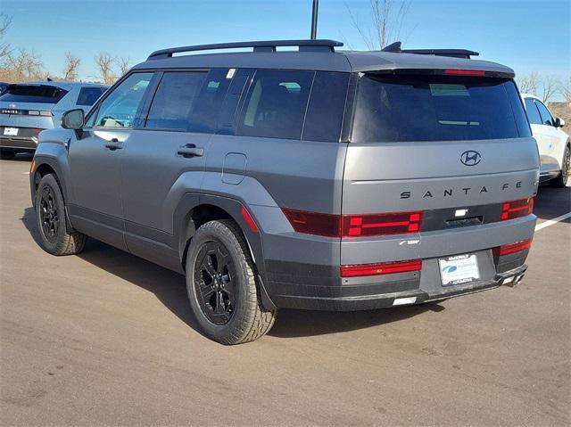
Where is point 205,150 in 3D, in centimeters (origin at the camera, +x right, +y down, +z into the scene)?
(-55, -43, 457)

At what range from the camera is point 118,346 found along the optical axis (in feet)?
14.4

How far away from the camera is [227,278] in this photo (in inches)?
175

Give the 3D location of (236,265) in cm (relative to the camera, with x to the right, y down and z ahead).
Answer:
(-31, 33, 426)

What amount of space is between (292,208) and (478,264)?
1.34 meters

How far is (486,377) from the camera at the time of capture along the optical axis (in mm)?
4066

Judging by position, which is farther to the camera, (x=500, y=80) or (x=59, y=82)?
(x=59, y=82)

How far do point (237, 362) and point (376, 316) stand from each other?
139 centimetres

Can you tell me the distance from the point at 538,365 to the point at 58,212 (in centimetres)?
455

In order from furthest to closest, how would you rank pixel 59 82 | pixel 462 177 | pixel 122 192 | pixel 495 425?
1. pixel 59 82
2. pixel 122 192
3. pixel 462 177
4. pixel 495 425

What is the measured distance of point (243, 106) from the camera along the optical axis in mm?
4496

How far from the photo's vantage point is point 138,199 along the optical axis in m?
5.27

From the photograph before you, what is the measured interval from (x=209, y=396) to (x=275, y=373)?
19.3 inches

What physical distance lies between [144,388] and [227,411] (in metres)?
0.55

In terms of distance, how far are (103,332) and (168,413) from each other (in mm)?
1346

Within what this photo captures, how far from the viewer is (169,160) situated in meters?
4.88

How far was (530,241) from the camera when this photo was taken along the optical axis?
4742 mm

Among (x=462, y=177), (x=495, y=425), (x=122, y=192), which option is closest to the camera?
(x=495, y=425)

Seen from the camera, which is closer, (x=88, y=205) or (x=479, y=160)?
(x=479, y=160)

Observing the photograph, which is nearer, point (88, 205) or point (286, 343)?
point (286, 343)

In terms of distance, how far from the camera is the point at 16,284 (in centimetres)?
568

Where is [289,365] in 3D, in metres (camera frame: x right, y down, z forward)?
(0.03, 0.95, 4.18)

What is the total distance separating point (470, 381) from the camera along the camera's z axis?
3.99 meters
